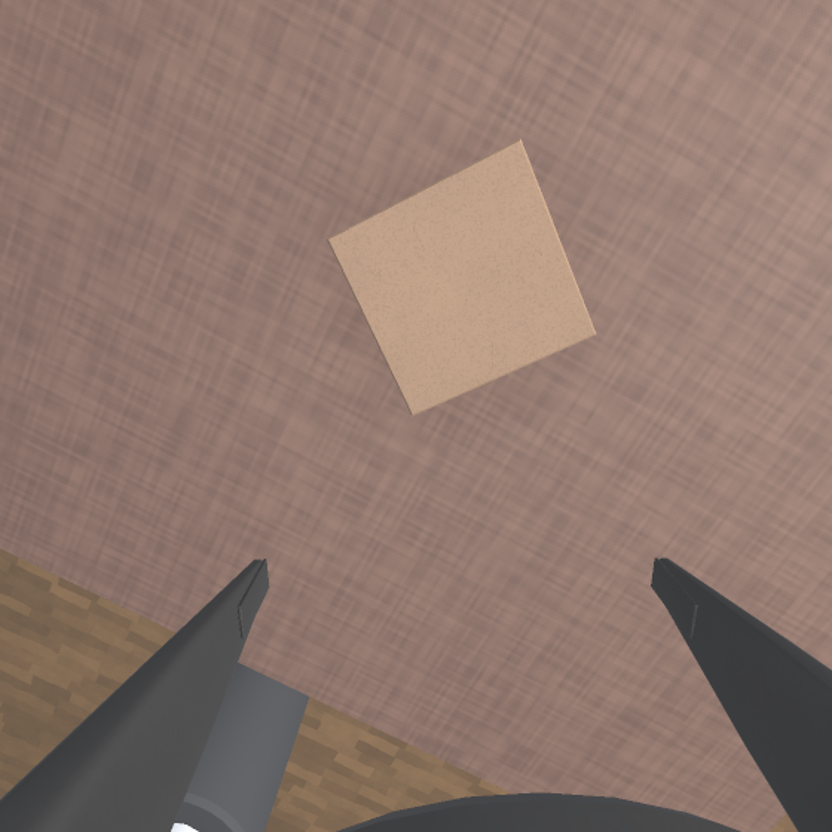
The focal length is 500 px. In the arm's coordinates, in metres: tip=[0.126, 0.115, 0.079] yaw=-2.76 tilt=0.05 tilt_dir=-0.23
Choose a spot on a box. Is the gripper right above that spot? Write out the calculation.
Box: at (464, 280)
Where the gripper would land: (453, 453)
Error right in the image ≈ 0.002 m
Error up in the image ≈ 0.081 m
Image right, in the arm's axes = (cos(yaw), sin(yaw)) = (cos(-2.76), sin(-2.76)) = (-0.928, -0.372)
Image up, in the arm's axes = (-sin(yaw), cos(yaw)) = (0.372, -0.928)
Move = error right × image right + error up × image up = 0.002 × (-0.928, -0.372) + 0.081 × (0.372, -0.928) = (0.028, -0.076) m
Goal = tip + move = (0.126, 0.115) + (0.028, -0.076) = (0.154, 0.039) m
Length of the move = √(0.028² + (-0.076)²) = 0.081 m
Lined up (within 0.02 m)? 0.081 ≥ 0.02, so no
